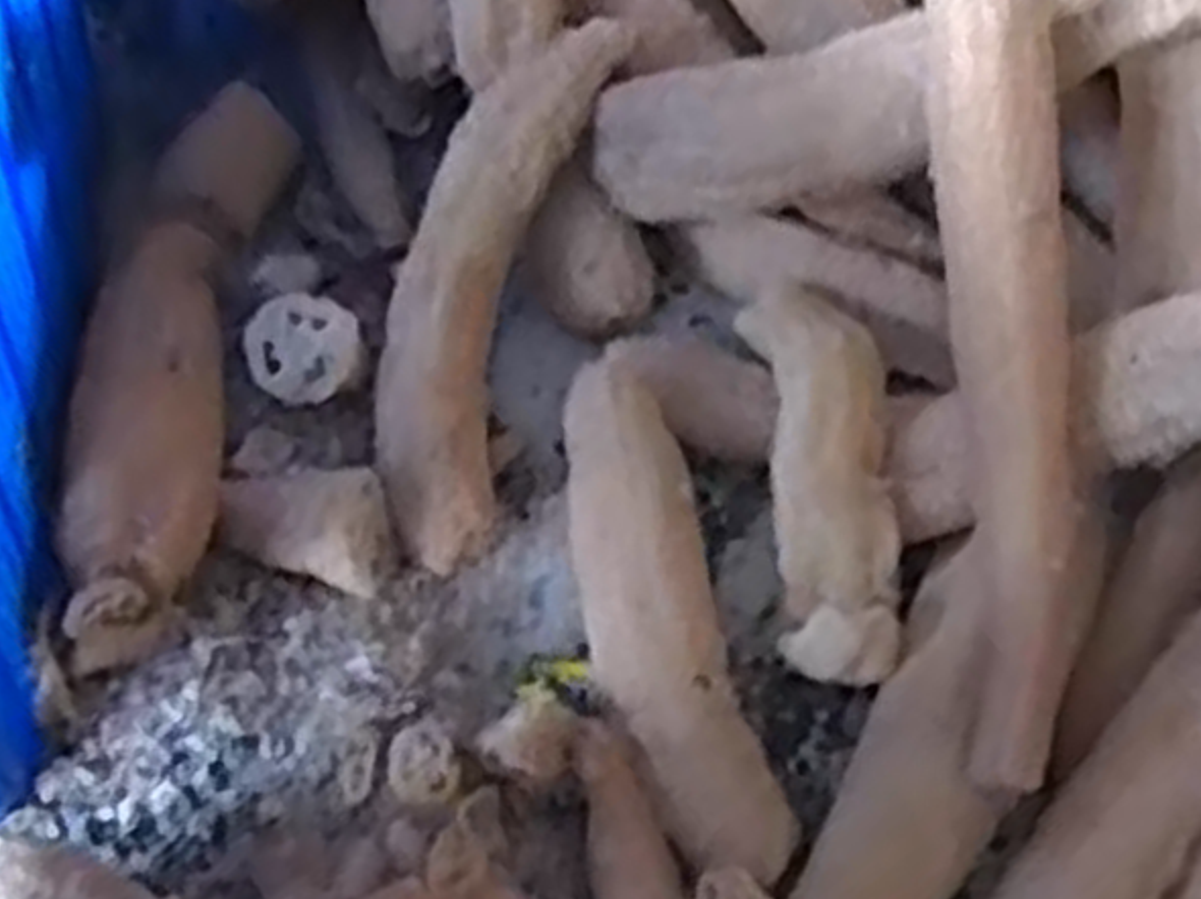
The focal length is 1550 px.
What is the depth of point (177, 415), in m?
0.830
